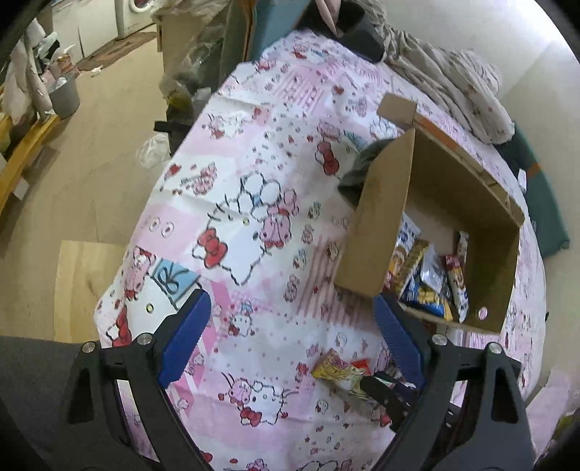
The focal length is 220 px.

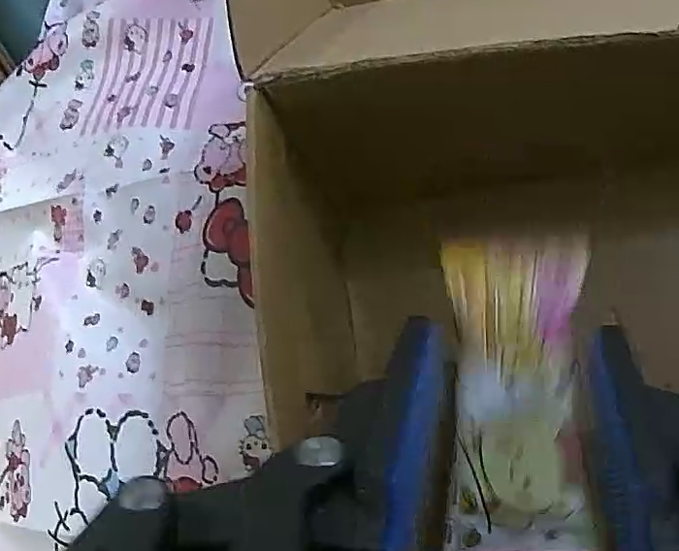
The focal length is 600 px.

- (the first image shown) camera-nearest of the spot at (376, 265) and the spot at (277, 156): the spot at (376, 265)
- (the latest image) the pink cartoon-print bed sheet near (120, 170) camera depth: 34.7 cm
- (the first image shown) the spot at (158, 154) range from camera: 74.0 cm
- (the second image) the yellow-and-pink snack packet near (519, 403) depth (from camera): 10.8 cm
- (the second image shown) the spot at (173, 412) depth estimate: 27.2 cm
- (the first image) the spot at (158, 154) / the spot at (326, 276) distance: 82.9 cm
